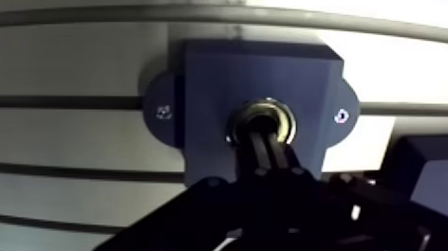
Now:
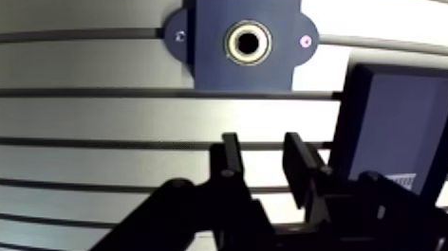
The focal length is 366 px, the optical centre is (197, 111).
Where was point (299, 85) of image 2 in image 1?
[329, 166]
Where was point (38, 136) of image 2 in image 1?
[1, 212]
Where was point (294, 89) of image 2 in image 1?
[323, 171]
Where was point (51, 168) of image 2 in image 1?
[21, 245]
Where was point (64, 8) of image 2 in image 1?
[12, 66]
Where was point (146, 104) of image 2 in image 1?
[126, 188]
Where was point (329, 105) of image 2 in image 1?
hidden
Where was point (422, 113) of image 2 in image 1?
out of view
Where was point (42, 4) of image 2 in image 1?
out of view
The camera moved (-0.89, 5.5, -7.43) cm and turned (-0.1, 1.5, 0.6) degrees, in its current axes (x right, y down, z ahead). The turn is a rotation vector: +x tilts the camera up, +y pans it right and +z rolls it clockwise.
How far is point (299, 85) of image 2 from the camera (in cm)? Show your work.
Match in image 1: (329, 166)
Lens distortion: too large to triangulate
Depth by eye ≈ 29.4 cm
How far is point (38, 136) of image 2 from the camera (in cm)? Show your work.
Match in image 1: (1, 212)
Lens distortion: too large to triangulate
Depth by eye ≈ 31.1 cm
